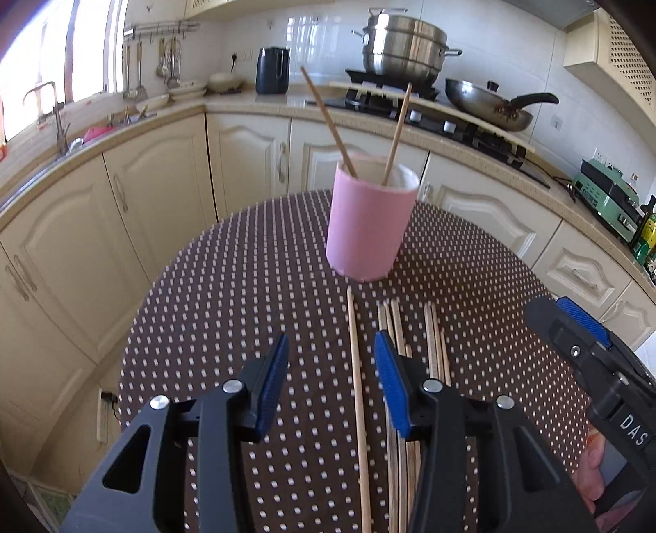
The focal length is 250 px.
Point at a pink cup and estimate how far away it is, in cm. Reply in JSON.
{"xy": [370, 215], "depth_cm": 21.7}
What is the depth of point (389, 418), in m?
0.169
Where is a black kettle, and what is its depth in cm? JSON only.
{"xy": [272, 80], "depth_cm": 80.0}
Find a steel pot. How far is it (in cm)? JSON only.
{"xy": [481, 102], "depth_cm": 49.8}
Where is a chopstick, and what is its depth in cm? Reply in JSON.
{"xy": [315, 93], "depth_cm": 20.1}
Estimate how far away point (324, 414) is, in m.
0.170
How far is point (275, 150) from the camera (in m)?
0.733
